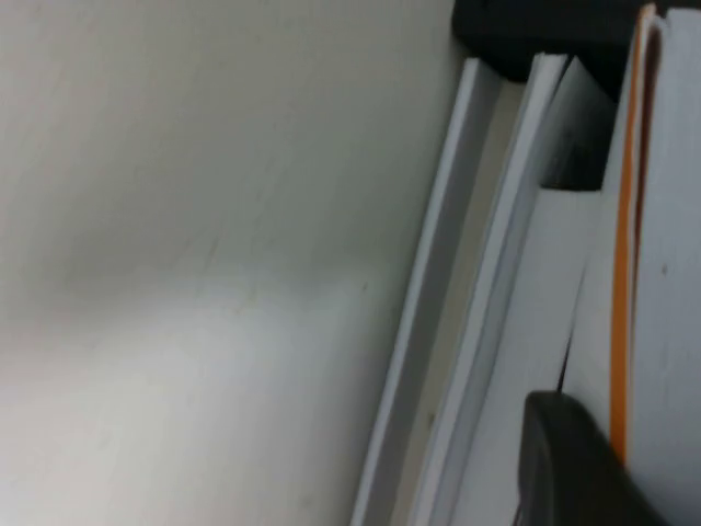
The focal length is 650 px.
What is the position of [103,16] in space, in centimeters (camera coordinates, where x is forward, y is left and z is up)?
(8.7, 3.3, 3.3)

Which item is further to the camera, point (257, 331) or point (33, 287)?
point (257, 331)

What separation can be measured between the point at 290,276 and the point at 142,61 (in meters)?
0.051

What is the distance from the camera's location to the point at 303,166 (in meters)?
0.127

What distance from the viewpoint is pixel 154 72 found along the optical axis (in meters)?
0.095

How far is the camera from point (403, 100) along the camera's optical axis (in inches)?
5.90

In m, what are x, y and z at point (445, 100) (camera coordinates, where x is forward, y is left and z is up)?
(0.163, -0.023, 0.041)

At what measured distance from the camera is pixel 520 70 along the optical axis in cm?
14.8

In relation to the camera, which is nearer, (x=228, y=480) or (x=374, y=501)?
(x=228, y=480)

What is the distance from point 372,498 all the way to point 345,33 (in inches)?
4.31

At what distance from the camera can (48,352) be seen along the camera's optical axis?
0.091 meters

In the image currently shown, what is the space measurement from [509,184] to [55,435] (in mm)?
99

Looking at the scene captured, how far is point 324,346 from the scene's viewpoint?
0.145 meters

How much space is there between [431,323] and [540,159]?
4.6 cm

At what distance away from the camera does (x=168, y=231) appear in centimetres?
10.3

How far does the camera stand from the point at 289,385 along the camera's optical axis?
13.8 cm

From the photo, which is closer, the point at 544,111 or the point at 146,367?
the point at 146,367

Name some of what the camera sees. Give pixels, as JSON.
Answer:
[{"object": "orange-edged cover", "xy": [668, 275]}]
